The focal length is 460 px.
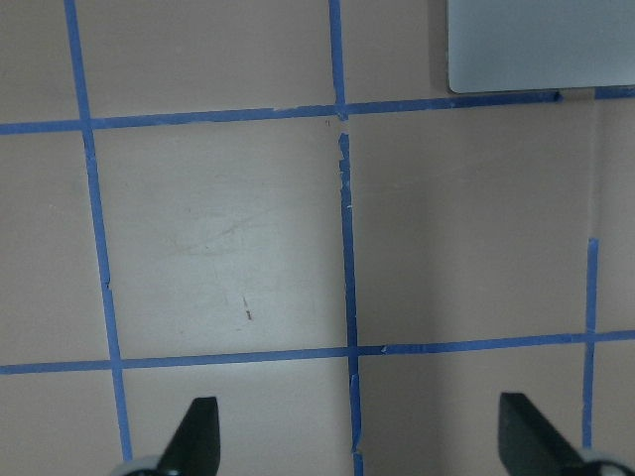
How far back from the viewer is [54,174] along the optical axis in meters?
0.44

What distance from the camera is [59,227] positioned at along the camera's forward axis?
0.45 m

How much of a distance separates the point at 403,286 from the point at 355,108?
0.18 m

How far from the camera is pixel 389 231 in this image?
448 mm

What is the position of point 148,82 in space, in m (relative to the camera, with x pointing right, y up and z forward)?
(-0.161, 0.143, 0.424)

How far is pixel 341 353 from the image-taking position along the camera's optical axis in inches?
18.43

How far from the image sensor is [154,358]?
469 millimetres

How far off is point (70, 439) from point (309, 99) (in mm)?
430

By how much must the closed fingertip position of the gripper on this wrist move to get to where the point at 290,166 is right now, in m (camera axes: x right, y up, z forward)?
(-0.042, 0.126, 0.277)

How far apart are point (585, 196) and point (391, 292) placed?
20.8cm

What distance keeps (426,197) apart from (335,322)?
153 mm

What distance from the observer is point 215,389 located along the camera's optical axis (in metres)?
0.47

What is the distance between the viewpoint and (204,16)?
0.41m

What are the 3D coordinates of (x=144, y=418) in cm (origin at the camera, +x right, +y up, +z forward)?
(-18.6, -19.1, 48.0)

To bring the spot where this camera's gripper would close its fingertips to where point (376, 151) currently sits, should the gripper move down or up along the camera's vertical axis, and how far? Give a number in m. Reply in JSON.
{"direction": "up", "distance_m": 0.140}

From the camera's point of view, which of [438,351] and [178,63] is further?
[438,351]

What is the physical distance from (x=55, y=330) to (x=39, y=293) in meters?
0.04

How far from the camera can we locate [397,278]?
1.495 ft

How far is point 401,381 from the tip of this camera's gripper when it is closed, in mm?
333

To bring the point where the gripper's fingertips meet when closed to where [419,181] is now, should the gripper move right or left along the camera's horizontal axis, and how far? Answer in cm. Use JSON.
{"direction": "right", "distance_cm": 8.1}

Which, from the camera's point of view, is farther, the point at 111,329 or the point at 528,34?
the point at 111,329

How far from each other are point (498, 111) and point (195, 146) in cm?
28.6

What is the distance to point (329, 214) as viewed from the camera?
0.45 m

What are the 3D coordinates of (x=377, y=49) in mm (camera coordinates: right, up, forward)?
(51, 172, 420)

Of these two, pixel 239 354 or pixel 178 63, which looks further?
pixel 239 354
